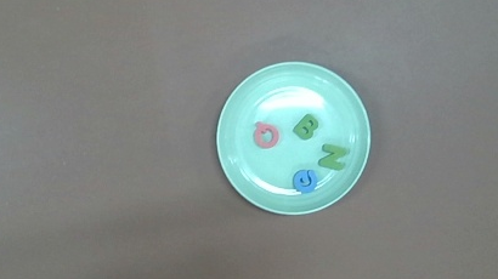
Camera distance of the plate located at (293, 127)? 62.8 cm
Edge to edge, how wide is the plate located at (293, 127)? 19.9 cm
